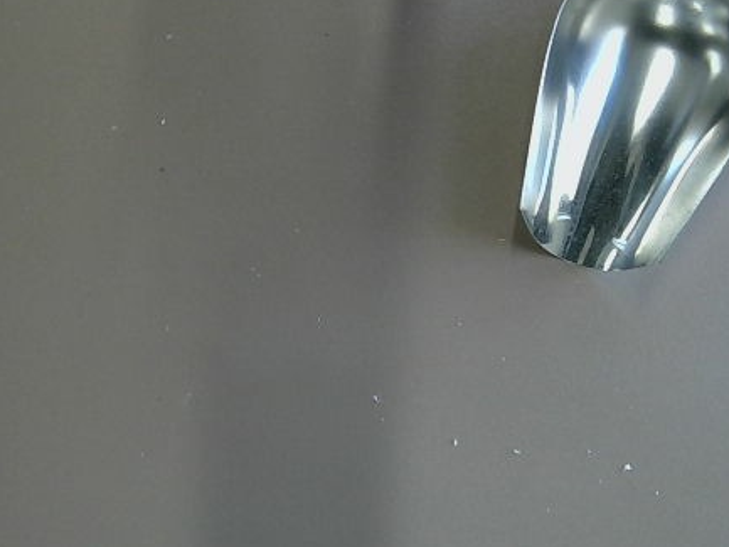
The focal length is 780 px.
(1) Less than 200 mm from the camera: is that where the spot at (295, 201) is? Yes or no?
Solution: No.
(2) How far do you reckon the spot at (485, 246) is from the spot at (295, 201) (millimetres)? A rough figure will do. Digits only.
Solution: 94
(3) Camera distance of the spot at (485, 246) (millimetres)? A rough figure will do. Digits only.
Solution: 365
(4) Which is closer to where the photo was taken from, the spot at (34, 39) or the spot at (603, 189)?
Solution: spot at (603, 189)
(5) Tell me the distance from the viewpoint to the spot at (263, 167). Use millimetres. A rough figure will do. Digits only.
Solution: 379
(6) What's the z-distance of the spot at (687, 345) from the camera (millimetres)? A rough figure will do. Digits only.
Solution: 353
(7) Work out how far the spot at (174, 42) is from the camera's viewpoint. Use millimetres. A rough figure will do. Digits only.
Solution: 386
